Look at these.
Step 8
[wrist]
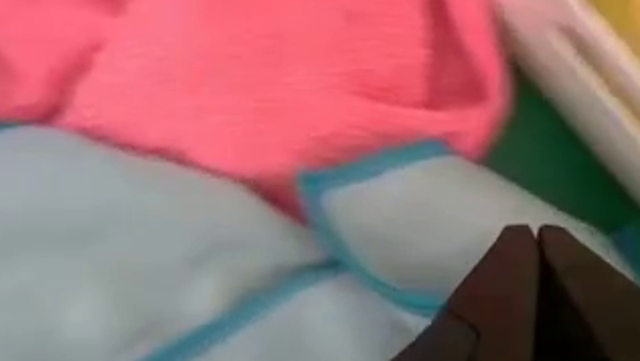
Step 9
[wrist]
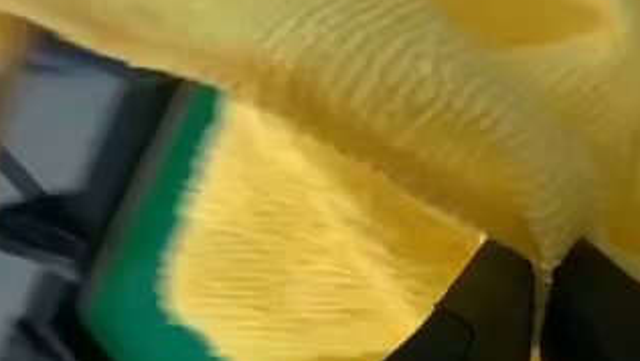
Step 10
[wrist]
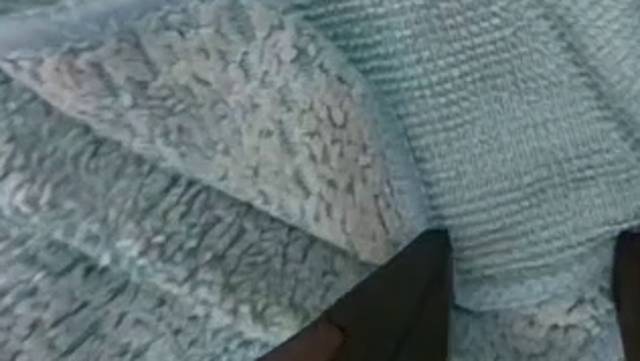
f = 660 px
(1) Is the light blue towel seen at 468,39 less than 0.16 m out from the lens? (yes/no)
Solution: Yes
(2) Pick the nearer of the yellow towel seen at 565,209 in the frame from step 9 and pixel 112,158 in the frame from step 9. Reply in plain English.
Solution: Looks like the yellow towel seen at 565,209 in the frame from step 9.
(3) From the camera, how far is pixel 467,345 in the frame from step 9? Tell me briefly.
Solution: Close to 0.065 m.
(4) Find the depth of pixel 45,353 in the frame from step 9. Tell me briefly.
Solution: Roughly 0.422 m.
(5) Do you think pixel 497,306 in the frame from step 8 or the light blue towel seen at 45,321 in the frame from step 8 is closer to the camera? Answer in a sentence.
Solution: Pixel 497,306 in the frame from step 8 is closer to the camera.
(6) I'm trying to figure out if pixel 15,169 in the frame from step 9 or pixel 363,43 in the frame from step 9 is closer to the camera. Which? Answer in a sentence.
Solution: Pixel 363,43 in the frame from step 9 sits closer.
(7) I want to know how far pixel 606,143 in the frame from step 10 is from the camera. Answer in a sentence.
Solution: It's about 0.094 m away.
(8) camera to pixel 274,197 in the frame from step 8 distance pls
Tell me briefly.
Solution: Roughly 0.199 m from the viewpoint.
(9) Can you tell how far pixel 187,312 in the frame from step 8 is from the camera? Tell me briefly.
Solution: Estimated at 0.193 m.
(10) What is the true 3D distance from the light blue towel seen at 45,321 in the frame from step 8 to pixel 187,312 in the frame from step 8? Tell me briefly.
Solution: Approximately 0.036 m.
